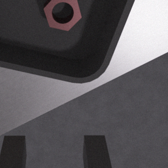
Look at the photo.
I want to know how far the point at (64, 150) is from the camera. (Unit: m)
Around 1.63 m.

How far is the point at (159, 132) from where the picture was taken, in m?
Estimated at 1.64 m.

How far does the camera sit from the nut near (64, 21), in m?
The depth is 0.34 m.

depth from camera for the point at (112, 114)
(Unit: m)
1.53 m, roughly.

I want to know how far the point at (39, 33) is from the camera. (Unit: m)
Around 0.35 m.

